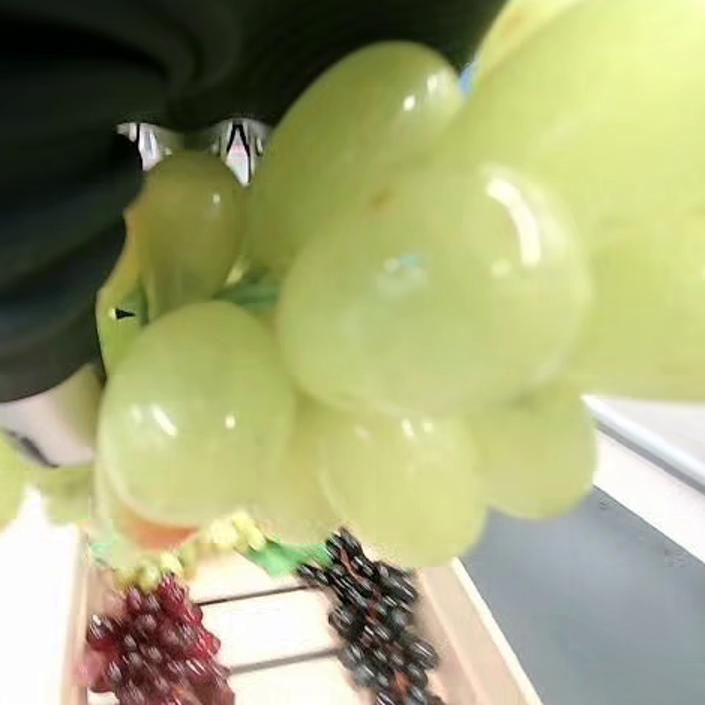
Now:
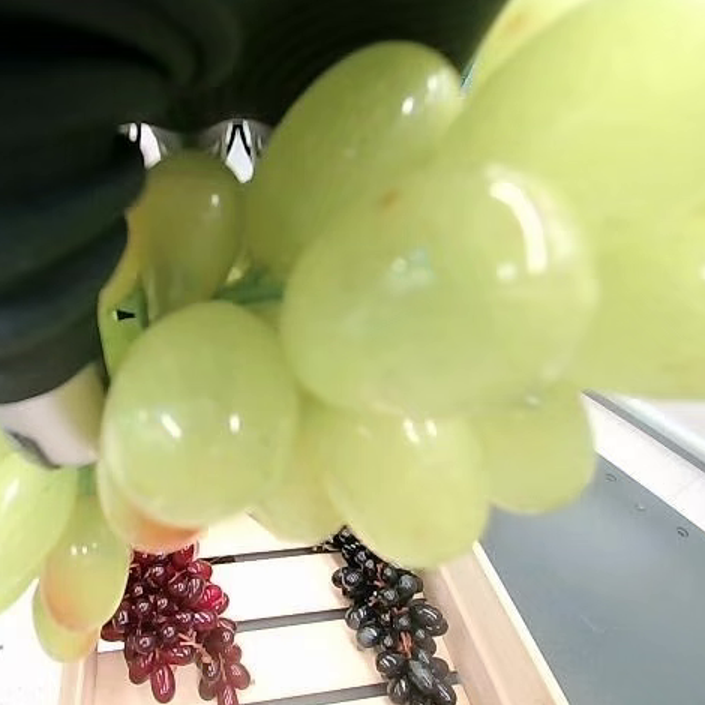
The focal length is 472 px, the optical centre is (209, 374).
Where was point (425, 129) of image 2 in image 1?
moved
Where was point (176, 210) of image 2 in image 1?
moved
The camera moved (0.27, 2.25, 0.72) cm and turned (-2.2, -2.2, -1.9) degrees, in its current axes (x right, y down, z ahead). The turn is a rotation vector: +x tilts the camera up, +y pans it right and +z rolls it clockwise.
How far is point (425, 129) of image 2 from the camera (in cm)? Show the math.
Same point in image 1: it moved, so can't triangulate
Depth ≈ 6.2 cm
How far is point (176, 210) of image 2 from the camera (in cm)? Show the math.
Same point in image 1: it moved, so can't triangulate
Depth ≈ 8.5 cm
